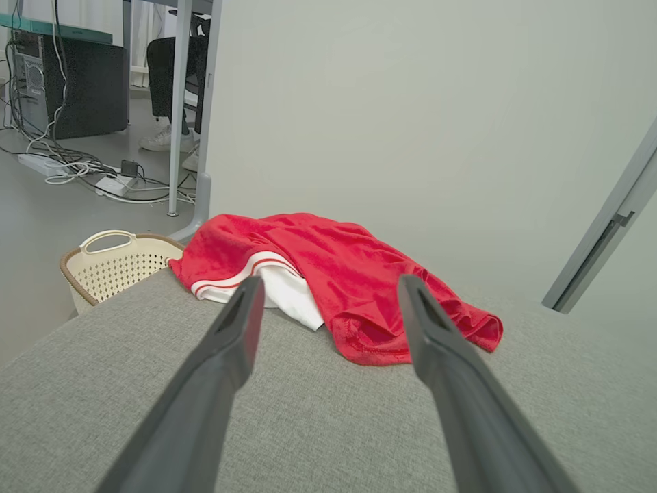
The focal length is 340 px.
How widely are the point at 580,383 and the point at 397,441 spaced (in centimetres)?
21.3

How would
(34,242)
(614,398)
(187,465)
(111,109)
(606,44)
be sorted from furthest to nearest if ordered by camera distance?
(111,109) → (34,242) → (606,44) → (614,398) → (187,465)

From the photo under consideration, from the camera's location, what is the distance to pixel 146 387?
226mm

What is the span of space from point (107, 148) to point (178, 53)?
3.037 feet

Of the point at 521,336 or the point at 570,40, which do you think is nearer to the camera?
the point at 521,336

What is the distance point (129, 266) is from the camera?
76.3cm

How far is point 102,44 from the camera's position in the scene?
5.346 feet

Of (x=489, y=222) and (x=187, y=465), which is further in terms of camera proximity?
(x=489, y=222)

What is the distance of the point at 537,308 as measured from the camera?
45.4 centimetres

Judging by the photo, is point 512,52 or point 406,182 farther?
point 406,182

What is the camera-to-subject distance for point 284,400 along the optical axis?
23.0cm

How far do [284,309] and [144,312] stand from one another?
120 mm

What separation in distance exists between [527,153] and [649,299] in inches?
16.33

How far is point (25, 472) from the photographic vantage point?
0.579ft

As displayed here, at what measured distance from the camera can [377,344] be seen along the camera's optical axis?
28.3 cm

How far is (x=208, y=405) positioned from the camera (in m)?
0.064

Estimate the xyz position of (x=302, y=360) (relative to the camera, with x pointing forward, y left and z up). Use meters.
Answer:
(0.264, 0.020, -0.090)

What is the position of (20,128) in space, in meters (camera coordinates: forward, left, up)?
(1.553, 1.410, 0.543)

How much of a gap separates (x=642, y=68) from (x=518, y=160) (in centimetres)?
24.8

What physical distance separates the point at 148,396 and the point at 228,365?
7.47 inches

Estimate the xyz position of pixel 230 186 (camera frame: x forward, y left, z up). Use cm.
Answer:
(97.4, 27.5, 17.0)

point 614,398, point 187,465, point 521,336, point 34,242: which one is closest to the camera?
point 187,465

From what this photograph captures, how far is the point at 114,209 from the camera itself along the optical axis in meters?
1.196
